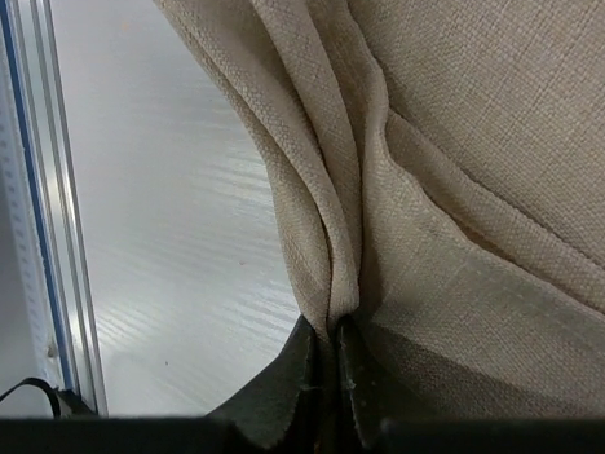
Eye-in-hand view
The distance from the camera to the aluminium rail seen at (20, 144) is 352 millimeters.
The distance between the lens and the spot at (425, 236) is 113 millimeters.
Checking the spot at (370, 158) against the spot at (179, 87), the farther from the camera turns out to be the spot at (179, 87).
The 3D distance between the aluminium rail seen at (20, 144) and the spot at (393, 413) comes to 351 millimeters.
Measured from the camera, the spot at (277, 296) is 178 millimeters away.
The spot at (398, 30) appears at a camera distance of 123 millimeters.
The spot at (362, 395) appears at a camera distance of 87 millimeters.
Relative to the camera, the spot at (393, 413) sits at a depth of 79 millimeters.
